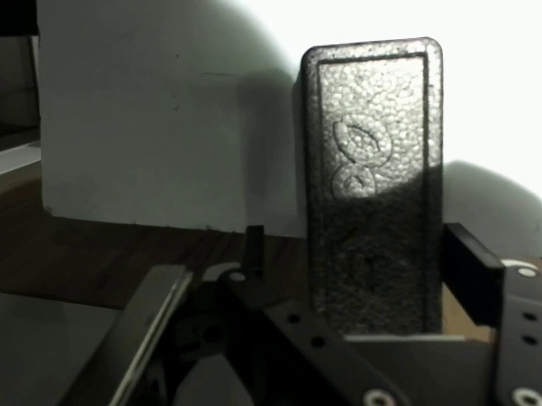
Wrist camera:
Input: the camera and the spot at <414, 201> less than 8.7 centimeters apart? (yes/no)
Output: no
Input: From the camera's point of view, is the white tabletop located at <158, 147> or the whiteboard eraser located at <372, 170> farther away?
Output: white tabletop
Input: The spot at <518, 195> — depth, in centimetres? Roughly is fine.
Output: 17
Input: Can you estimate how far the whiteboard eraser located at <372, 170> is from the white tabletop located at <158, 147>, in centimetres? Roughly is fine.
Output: 10
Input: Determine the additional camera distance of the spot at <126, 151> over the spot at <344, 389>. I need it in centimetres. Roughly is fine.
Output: 13
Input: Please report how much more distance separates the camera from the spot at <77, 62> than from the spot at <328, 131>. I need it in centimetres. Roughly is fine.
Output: 5
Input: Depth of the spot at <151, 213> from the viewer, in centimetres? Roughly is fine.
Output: 20
